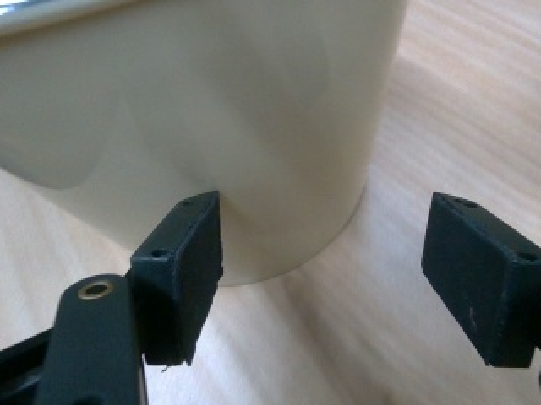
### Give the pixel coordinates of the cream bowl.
(183, 118)

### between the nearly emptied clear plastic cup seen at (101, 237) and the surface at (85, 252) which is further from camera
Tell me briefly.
The camera can't see the nearly emptied clear plastic cup from here.

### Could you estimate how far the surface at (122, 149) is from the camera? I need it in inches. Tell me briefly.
Its depth is about 3.9 inches.

